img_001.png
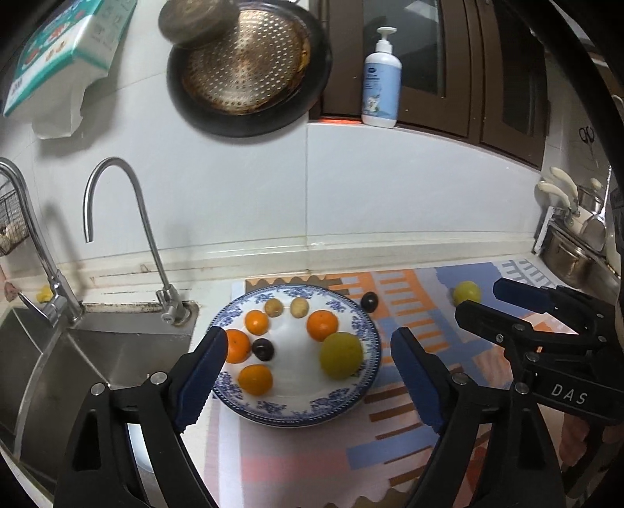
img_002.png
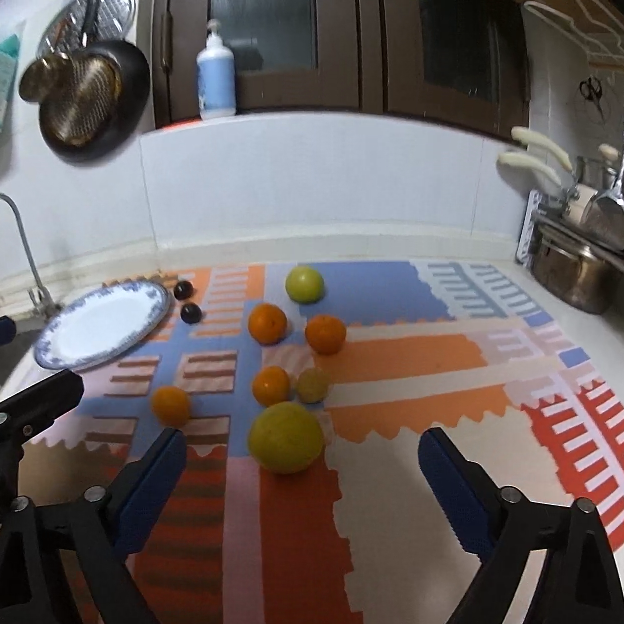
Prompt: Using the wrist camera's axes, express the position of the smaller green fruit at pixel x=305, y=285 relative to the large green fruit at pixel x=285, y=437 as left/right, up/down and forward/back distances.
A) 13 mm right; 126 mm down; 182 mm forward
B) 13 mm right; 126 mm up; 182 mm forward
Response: B

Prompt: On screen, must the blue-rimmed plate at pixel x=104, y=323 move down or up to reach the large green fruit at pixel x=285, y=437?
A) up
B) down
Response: B

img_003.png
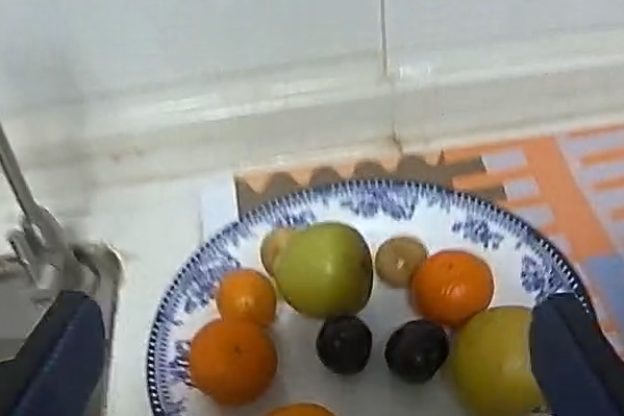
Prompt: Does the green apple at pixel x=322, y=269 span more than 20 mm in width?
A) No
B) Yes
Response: B

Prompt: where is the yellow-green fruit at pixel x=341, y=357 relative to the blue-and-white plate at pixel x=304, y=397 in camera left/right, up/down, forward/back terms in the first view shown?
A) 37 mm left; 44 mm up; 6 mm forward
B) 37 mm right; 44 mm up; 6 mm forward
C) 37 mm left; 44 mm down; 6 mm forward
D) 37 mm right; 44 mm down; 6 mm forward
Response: B

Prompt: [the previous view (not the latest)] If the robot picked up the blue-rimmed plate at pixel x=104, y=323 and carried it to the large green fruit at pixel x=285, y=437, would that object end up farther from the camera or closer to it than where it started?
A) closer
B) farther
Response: A

